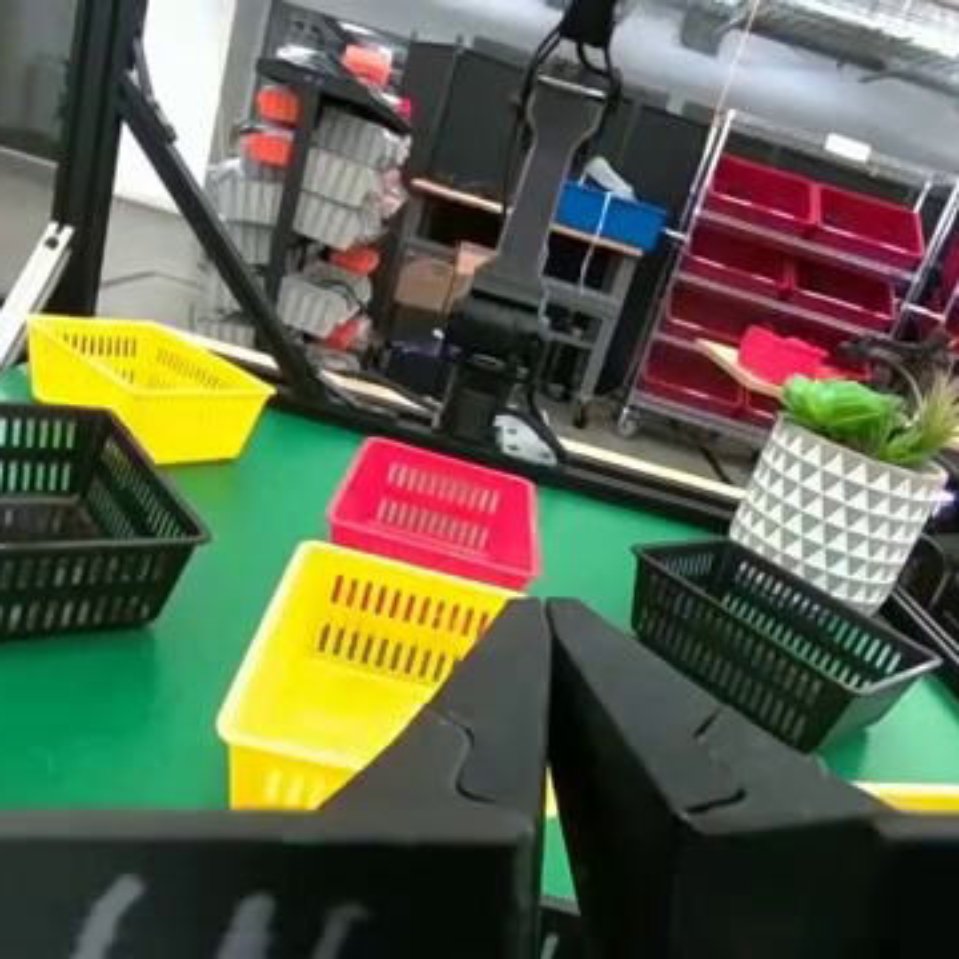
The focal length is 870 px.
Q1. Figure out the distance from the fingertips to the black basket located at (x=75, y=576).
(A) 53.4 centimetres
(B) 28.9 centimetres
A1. B

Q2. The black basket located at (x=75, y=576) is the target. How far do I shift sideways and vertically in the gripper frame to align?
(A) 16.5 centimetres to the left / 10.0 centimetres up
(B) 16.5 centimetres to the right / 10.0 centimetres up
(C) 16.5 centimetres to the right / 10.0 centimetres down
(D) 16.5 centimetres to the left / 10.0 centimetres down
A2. D

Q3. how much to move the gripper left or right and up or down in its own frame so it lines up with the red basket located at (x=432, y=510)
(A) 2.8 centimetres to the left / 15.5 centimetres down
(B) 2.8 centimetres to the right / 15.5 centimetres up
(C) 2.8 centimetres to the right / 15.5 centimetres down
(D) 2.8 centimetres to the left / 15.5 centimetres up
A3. A

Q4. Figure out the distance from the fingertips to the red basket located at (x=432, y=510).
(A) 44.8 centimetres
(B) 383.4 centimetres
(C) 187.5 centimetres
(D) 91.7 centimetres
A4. A

